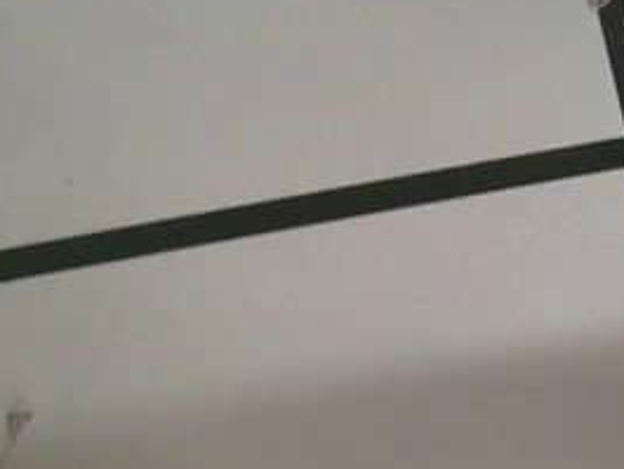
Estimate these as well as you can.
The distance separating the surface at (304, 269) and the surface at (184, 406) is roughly twenty-one millimetres.
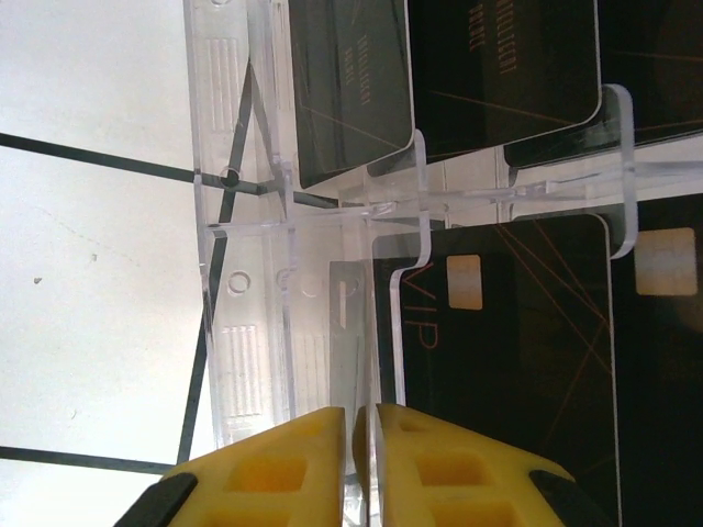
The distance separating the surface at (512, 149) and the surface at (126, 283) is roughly one hundred twenty-six millimetres.
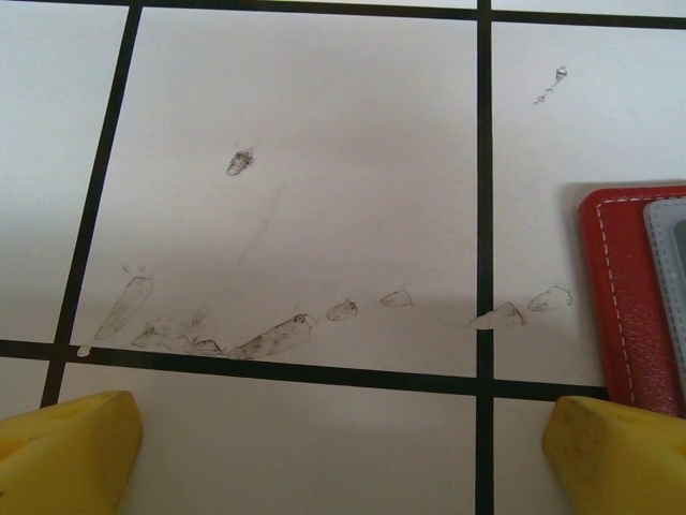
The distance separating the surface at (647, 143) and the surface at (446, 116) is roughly fifty-two millimetres.
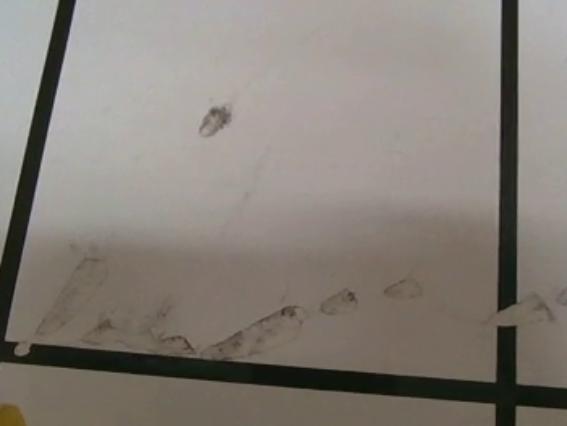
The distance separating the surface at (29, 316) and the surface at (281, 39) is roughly seventy-eight millimetres.
